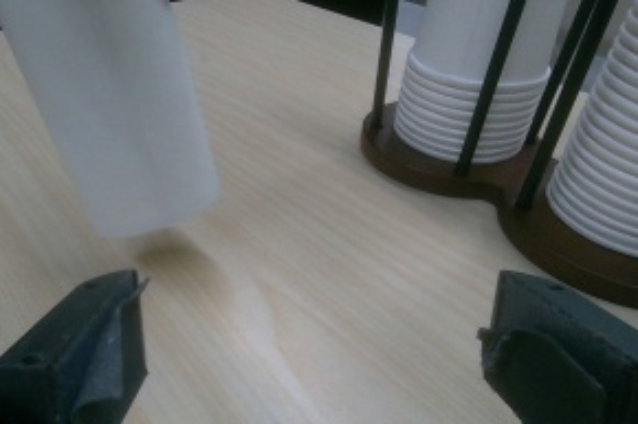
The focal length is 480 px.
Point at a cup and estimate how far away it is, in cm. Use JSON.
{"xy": [119, 121], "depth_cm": 15.5}
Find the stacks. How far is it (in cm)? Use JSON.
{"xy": [467, 88], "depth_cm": 23.6}
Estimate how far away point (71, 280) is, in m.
0.20
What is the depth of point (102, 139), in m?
0.16
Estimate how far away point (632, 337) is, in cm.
7.0
